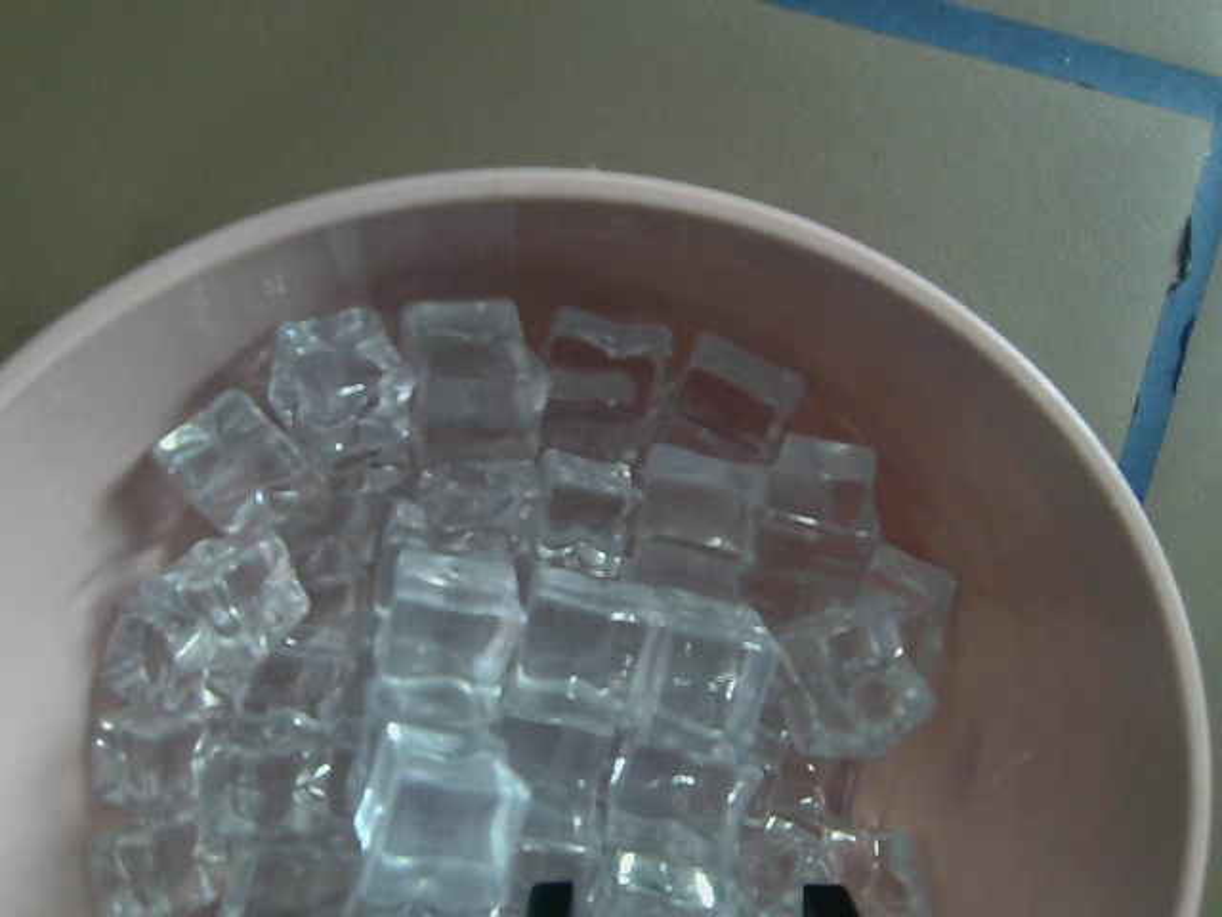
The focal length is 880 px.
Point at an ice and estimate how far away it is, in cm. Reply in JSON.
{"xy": [736, 402], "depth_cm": 16.7}
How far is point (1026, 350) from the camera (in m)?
0.221
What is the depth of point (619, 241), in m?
0.126
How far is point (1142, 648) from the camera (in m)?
0.135
